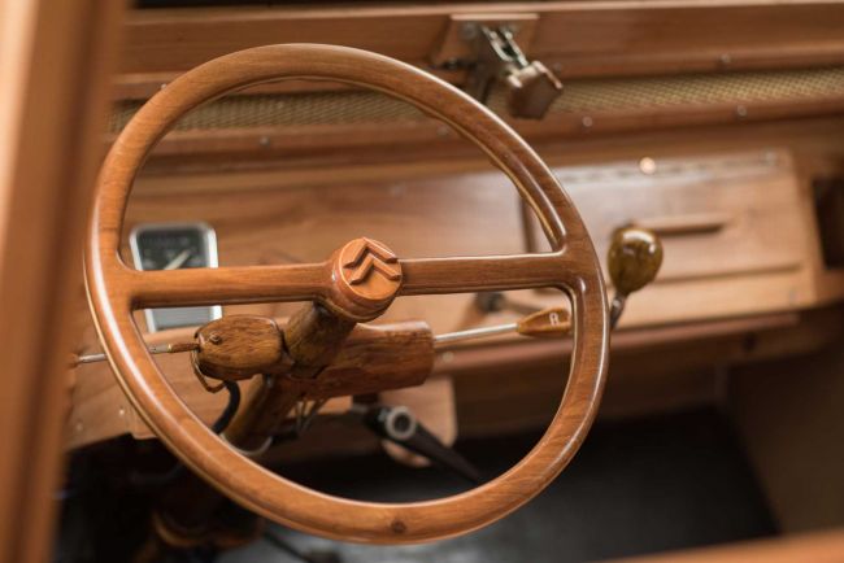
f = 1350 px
Which object, the wooden drawer front or the wooden steering wheel, has more distance to the camera?
I'd go with the wooden drawer front.
Is the wooden steering wheel's width bigger than 0.9 m? True or false?
false
Determine whether the metal latch is narrower than 0.1 m. True or false?
true
